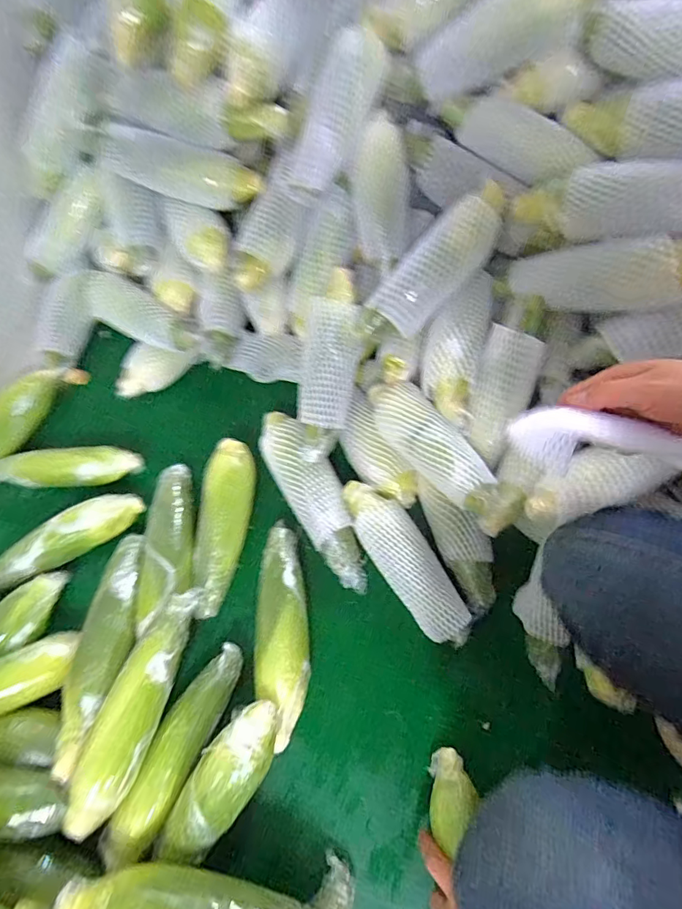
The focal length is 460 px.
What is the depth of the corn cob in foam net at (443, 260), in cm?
56.7
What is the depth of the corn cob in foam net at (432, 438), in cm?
58.5
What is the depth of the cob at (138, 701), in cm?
50.8
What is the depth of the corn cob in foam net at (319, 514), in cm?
62.9
